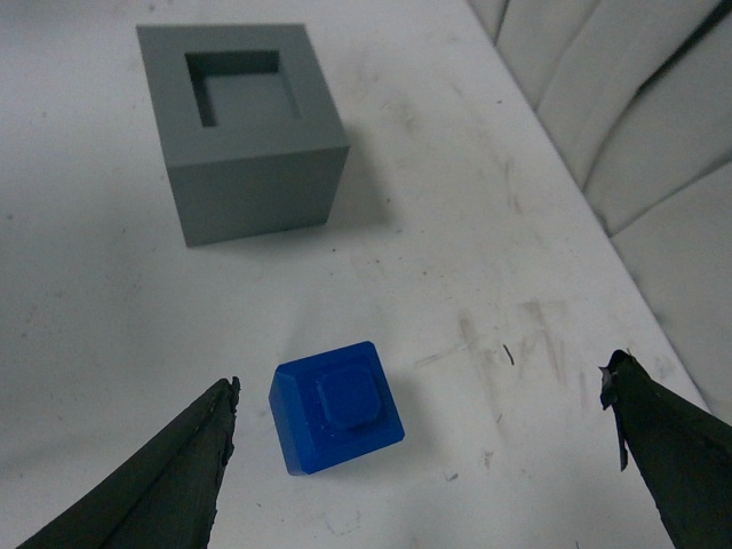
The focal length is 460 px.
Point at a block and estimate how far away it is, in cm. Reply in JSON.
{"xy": [255, 143], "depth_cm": 22.1}
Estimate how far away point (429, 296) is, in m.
0.303
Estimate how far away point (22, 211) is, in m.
0.259
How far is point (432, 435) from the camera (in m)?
0.265
